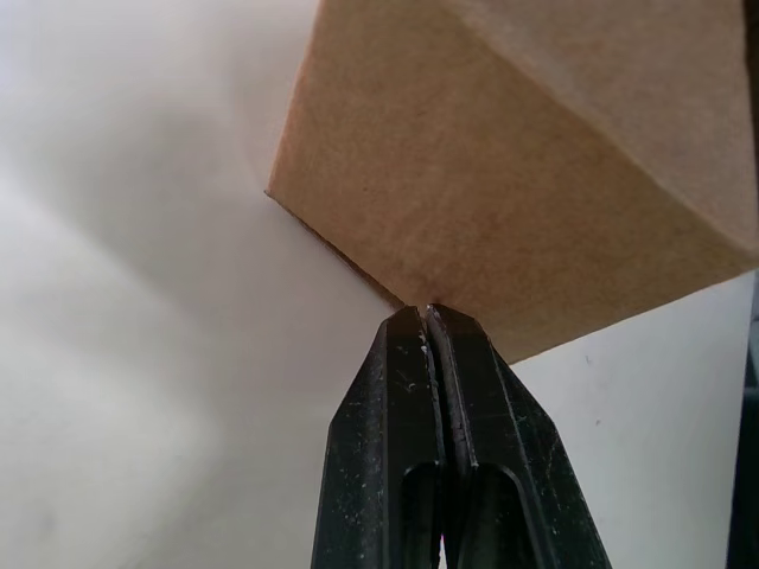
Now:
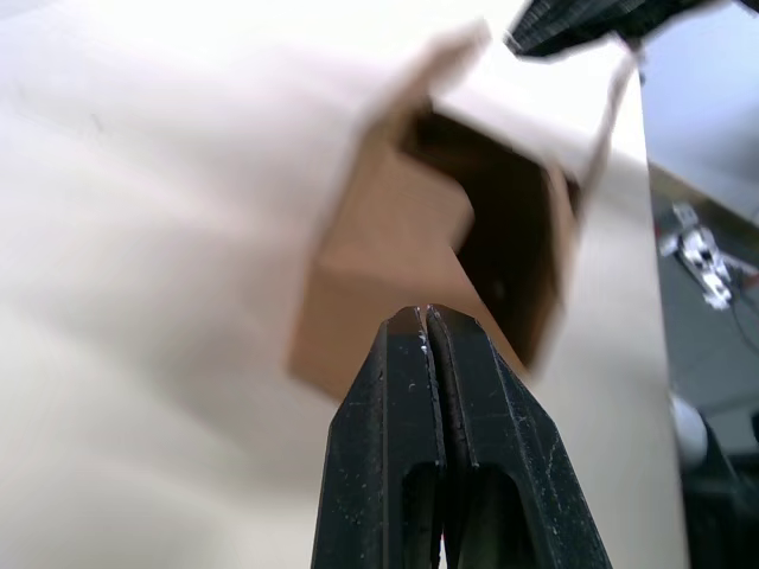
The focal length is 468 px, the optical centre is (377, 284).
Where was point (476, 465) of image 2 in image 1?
on the gripper
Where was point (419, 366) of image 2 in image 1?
on the gripper
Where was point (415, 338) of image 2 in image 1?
on the gripper
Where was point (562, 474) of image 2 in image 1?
on the gripper
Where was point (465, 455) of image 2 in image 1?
on the gripper
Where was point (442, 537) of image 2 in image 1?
on the gripper
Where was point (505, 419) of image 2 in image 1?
on the gripper
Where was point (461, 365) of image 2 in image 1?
on the gripper
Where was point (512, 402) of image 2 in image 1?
on the gripper
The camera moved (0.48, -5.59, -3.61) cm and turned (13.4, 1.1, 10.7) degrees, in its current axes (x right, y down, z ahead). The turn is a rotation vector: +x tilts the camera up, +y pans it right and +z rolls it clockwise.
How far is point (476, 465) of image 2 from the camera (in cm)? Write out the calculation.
Match in image 1: it moves with the camera, so can't triangulate
Estimated depth: about 5.6 cm
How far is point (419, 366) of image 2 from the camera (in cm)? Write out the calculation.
Match in image 1: it moves with the camera, so can't triangulate
Estimated depth: about 6.9 cm
